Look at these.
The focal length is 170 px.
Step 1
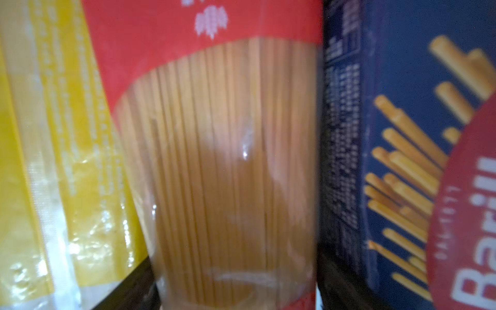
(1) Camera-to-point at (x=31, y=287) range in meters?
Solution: 0.077
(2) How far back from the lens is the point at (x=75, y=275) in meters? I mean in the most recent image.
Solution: 0.080
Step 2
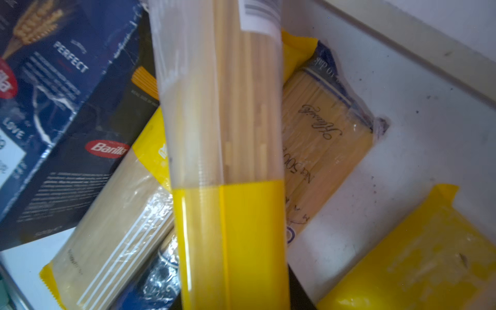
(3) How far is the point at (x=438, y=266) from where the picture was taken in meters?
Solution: 0.114
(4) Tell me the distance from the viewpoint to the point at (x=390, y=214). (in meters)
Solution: 0.140
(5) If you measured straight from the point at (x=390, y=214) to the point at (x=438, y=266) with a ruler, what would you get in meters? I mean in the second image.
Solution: 0.036
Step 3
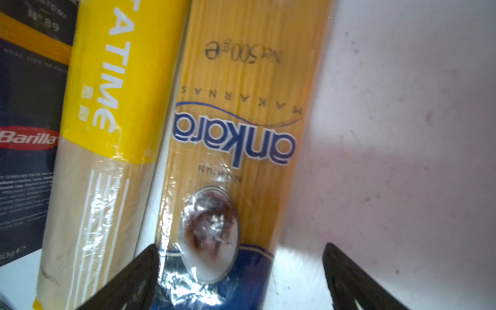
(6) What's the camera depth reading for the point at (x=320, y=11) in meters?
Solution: 0.095
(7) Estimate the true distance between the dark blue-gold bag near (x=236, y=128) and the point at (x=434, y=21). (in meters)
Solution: 0.121
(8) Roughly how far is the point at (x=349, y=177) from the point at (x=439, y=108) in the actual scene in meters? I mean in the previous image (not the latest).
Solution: 0.086
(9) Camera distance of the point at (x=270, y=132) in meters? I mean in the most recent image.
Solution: 0.099
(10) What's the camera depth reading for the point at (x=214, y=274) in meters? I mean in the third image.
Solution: 0.105
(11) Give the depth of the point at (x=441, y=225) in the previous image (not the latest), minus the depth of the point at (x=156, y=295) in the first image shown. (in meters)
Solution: 0.037
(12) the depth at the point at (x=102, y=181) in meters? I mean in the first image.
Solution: 0.075
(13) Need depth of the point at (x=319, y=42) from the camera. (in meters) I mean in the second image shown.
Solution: 0.134
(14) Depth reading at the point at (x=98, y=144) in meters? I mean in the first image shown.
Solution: 0.072
